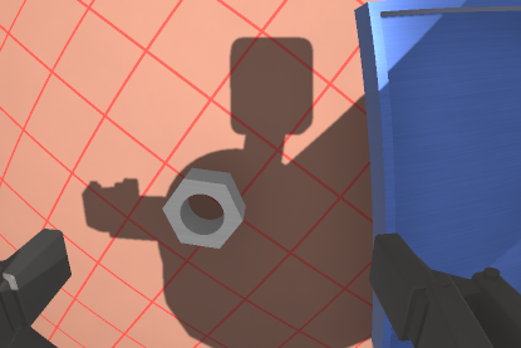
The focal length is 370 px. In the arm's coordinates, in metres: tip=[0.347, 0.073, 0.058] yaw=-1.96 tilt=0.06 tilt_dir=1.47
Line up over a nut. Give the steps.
Nut: at (198, 225)
Spot straight below the gripper: (242, 167)
Offset right in the picture ≈ -0.024 m
Offset up in the picture ≈ -0.033 m
Picture right, in the arm's axes = (cos(yaw), sin(yaw)) = (cos(-1.96), sin(-1.96)) = (-0.379, -0.925)
Picture up, in the arm's axes = (-sin(yaw), cos(yaw)) = (0.925, -0.379)
Move = offset right × picture right + offset up × picture up = -0.024 × (-0.379, -0.925) + (-0.033) × (0.925, -0.379) = (-0.021, 0.035) m
New position = tip + move = (0.347, 0.073) + (-0.021, 0.035) = (0.326, 0.108) m
Distance to move = √((-0.021)² + 0.035²) = 0.041 m
Lined up to begin with (within 0.02 m)? 0.041 ≥ 0.02, so no
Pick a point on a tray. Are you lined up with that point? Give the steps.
Tray: at (506, 140)
Spot straight below the gripper: (242, 167)
Offset right in the picture ≈ 0.165 m
Offset up in the picture ≈ 0.017 m
Picture right, in the arm's axes = (cos(yaw), sin(yaw)) = (cos(-1.96), sin(-1.96)) = (-0.379, -0.925)
Picture up, in the arm's axes = (-sin(yaw), cos(yaw)) = (0.925, -0.379)
Move = offset right × picture right + offset up × picture up = 0.165 × (-0.379, -0.925) + 0.017 × (0.925, -0.379) = (-0.047, -0.159) m
New position = tip + move = (0.347, 0.073) + (-0.047, -0.159) = (0.300, -0.086) m
Distance to move = √((-0.047)² + (-0.159)²) = 0.166 m
Lined up (within 0.02 m)? 0.166 ≥ 0.02, so no
